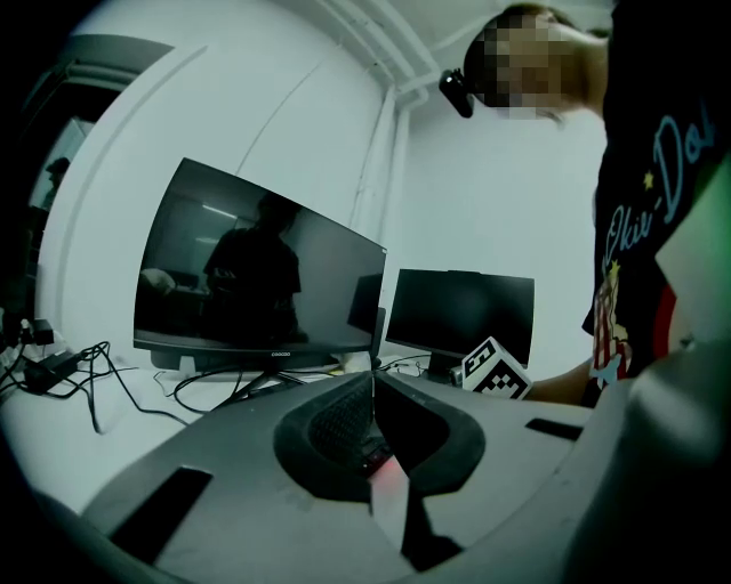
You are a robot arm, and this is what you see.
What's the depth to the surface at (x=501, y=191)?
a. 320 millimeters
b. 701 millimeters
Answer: b
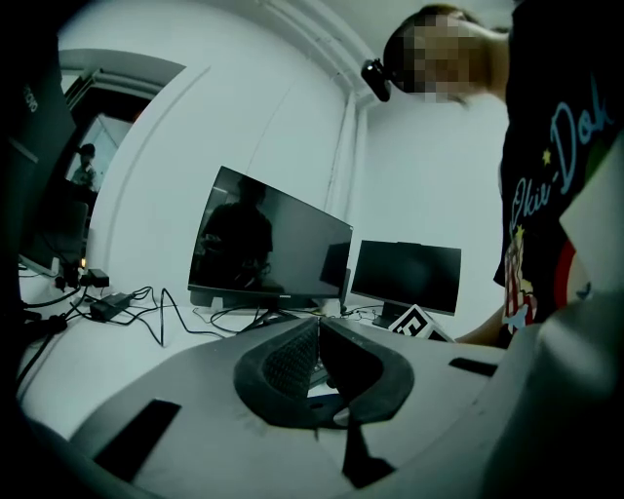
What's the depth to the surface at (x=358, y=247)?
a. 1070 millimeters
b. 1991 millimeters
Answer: a
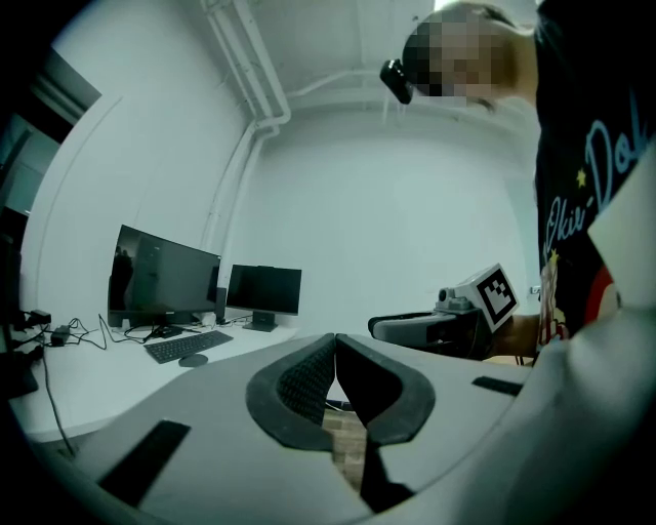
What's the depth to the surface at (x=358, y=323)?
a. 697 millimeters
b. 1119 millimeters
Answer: b
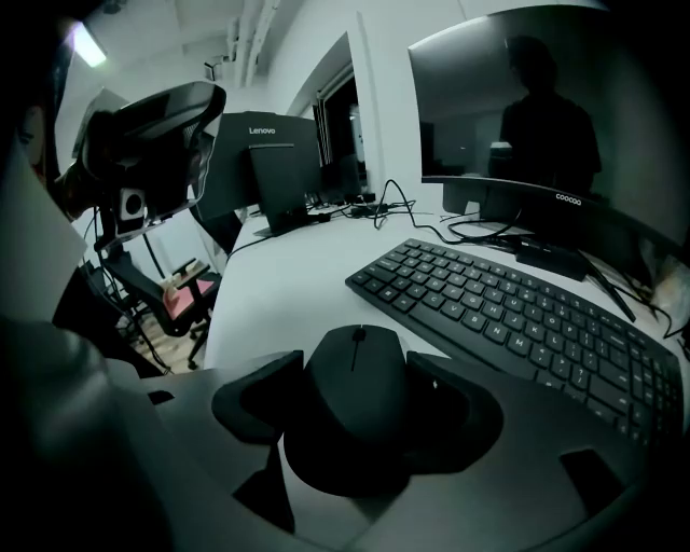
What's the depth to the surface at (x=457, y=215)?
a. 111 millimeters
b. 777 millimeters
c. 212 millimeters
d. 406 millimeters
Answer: d
